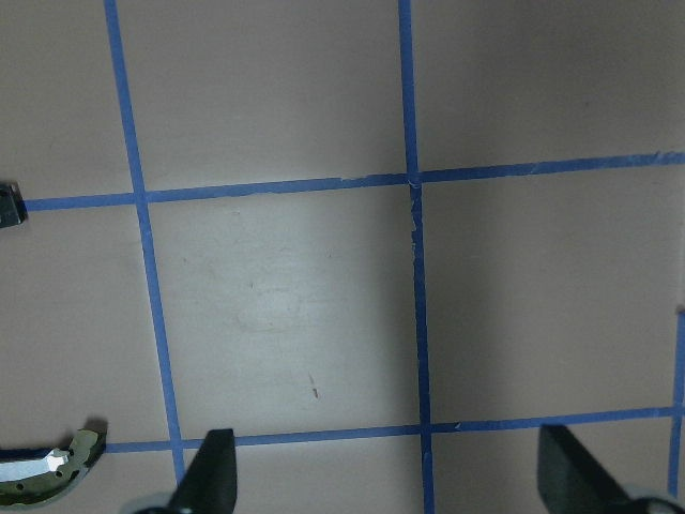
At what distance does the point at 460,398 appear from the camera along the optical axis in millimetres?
474

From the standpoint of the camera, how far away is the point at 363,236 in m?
0.443

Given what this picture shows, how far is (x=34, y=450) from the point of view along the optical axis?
19.03 inches

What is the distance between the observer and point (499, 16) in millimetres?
408

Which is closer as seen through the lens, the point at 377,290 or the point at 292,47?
the point at 292,47

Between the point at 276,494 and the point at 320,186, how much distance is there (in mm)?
306

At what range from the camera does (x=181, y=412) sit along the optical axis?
476 mm

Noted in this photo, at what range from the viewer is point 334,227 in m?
0.442

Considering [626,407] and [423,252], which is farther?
[626,407]

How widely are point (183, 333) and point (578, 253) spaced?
36.7 centimetres

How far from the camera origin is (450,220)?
0.440 m

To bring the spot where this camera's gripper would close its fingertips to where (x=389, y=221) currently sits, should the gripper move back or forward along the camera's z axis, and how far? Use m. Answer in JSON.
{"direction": "forward", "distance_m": 0.280}

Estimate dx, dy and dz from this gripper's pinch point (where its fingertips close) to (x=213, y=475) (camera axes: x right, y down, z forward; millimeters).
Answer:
(-45, -4, -38)

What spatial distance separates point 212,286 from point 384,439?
221 millimetres

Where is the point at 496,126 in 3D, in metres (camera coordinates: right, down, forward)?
(0.129, -0.113, 0.425)

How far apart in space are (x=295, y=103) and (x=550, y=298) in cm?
28.6

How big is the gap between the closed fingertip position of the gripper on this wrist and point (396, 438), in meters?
0.344

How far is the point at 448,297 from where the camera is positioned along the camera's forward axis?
0.454 metres

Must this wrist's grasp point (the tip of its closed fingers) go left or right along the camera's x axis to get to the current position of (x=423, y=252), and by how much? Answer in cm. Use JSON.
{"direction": "right", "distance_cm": 5.8}

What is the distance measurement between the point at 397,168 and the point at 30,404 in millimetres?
412

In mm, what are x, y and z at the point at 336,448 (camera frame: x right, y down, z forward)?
(-9, 184, 483)

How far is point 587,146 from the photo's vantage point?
0.428 meters

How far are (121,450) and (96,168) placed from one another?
27.0 centimetres

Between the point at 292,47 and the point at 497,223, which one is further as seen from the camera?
the point at 497,223

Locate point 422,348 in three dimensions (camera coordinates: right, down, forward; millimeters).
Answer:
(72, 84, 464)
